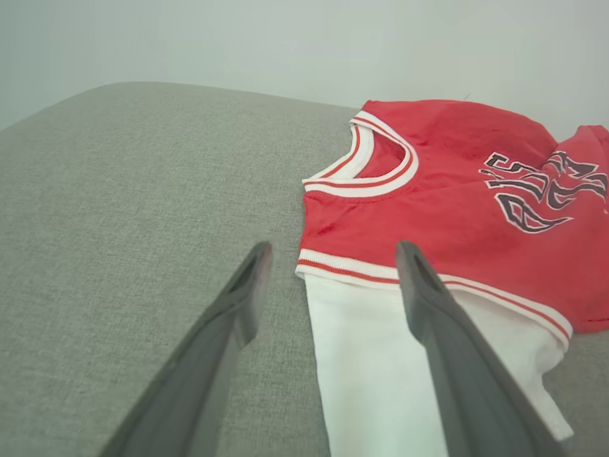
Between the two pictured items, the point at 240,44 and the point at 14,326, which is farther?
the point at 240,44

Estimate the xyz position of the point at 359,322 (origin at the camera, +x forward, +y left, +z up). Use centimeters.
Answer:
(16.7, -3.1, -5.3)

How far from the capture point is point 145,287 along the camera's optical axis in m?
0.181

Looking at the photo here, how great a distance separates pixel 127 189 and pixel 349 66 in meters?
0.482

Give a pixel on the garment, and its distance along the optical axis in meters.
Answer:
(464, 223), 0.207 meters

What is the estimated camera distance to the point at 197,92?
0.424m

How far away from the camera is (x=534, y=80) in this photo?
0.539m

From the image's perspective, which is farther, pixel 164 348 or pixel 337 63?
pixel 337 63

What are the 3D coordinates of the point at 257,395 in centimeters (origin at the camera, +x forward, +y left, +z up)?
(14.5, 2.2, -8.1)

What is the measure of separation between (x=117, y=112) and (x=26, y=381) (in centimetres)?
30.0

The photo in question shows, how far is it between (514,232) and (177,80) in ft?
2.115

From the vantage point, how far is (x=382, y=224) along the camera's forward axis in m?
0.213

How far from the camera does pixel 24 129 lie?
0.323 meters

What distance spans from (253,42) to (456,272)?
0.563 m

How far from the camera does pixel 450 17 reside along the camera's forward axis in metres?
0.505

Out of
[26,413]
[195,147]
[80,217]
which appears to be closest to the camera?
[26,413]

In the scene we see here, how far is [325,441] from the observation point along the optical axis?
0.438 feet

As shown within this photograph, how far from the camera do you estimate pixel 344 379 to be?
150 millimetres
